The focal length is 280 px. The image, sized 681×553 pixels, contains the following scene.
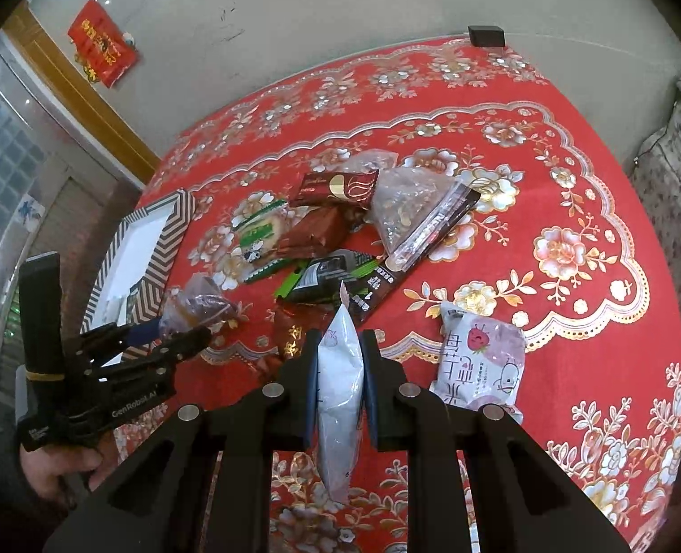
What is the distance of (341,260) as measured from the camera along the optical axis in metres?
0.187

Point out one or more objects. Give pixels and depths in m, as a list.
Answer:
- dark red wrapper (335,188): 0.213 m
- white packet (338,384): 0.090 m
- pink strawberry packet (481,360): 0.140 m
- red tablecloth (565,168): 0.182 m

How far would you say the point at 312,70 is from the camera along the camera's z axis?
47.2cm

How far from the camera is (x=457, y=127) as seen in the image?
0.252m

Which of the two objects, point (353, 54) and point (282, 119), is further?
point (353, 54)

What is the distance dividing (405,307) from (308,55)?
1.932ft

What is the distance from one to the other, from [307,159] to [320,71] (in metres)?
0.305

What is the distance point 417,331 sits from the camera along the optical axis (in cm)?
18.2

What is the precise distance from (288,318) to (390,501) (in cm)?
14.4

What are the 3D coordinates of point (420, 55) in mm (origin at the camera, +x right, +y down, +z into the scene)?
(143, -392, 362)

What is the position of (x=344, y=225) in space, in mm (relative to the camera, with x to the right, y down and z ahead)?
(3, -41, 224)

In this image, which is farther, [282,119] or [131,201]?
[131,201]

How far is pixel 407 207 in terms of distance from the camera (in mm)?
193

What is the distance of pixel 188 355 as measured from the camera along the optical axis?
0.582 feet

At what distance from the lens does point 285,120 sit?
38.5 centimetres

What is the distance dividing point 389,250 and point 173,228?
29.1 cm

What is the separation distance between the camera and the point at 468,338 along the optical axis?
14.8 cm

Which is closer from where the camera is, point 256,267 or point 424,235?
point 424,235
